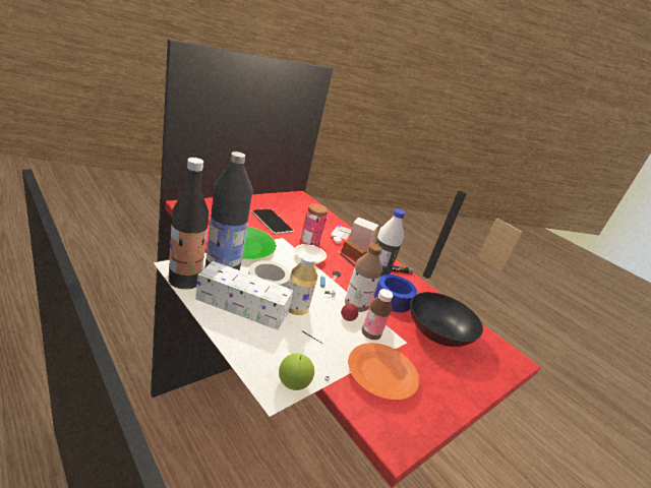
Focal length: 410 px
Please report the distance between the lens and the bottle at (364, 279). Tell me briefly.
Depth: 988 millimeters.
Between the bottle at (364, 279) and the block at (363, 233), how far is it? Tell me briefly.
Around 325 millimeters, point to point.
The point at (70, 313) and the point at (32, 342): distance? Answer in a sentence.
It's about 1422 millimeters.
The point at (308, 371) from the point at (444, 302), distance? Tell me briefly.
Roughly 493 millimeters in a straight line.
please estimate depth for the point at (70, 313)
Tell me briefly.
Close to 728 millimeters.
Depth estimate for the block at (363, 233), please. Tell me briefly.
Estimated at 1290 millimeters.
